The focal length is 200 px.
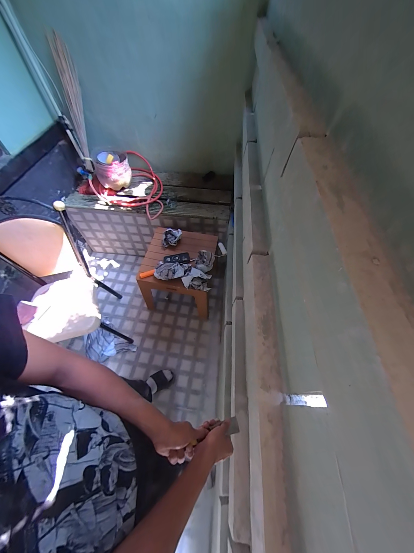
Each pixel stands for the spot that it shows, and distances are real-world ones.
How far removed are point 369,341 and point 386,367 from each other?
0.017m

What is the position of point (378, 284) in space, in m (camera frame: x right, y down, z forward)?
(0.137, 0.007, 0.156)

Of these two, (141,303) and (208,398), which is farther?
(141,303)

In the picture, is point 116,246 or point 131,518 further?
point 116,246

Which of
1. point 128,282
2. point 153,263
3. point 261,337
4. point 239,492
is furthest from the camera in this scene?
point 128,282

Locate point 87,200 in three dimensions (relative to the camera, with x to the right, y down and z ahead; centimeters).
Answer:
(-83.1, -52.7, 136.5)

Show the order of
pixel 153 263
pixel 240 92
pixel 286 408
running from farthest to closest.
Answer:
pixel 153 263 → pixel 240 92 → pixel 286 408

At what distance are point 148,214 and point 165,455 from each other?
131.1 centimetres

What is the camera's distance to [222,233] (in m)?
1.517

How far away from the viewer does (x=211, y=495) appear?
41.05 inches

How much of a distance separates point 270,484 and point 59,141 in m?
1.775

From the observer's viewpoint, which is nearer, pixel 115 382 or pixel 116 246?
pixel 115 382

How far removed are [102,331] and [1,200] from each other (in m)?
0.943

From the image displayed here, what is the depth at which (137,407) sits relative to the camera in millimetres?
421

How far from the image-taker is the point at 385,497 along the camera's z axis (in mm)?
116

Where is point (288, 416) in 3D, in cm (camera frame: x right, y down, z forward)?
(13.0, 22.5, 31.5)

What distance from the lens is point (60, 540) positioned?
0.710 ft

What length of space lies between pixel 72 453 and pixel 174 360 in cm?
116.9

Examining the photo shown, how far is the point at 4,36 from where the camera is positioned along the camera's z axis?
3.206ft

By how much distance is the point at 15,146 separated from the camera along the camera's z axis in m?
1.168

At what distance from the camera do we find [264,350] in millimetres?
400

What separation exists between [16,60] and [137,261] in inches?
52.98

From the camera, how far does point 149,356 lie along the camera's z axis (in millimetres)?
1409
